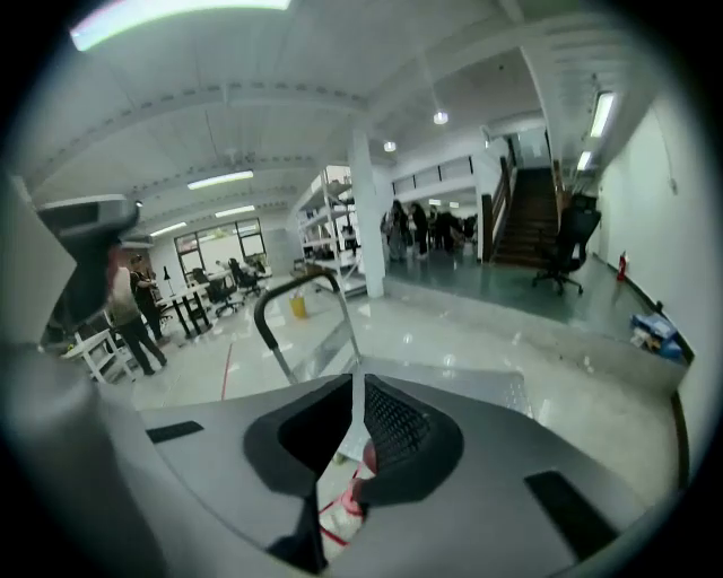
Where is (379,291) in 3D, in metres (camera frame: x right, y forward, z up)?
(0.320, 2.686, 0.016)

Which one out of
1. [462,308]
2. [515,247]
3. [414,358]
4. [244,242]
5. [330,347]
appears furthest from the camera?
[244,242]

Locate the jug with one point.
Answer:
(368, 455)

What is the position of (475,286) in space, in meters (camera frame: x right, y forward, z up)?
(1.387, 1.814, 0.080)

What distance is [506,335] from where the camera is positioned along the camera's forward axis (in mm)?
1261

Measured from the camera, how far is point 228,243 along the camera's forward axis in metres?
5.008

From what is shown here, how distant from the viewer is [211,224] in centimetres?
453.1

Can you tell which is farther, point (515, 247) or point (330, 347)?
point (515, 247)

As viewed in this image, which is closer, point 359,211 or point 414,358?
point 414,358

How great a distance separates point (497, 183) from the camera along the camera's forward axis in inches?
111.51

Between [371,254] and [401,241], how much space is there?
170.2cm

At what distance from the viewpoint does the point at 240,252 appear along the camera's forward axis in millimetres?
5289

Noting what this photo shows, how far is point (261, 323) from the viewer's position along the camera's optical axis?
21.23 inches

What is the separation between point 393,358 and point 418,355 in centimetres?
20.9

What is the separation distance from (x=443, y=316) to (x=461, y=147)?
5.978 meters

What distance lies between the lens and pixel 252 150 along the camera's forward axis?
2.076m

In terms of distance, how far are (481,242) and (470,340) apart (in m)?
2.288

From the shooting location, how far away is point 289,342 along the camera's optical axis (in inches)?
69.90
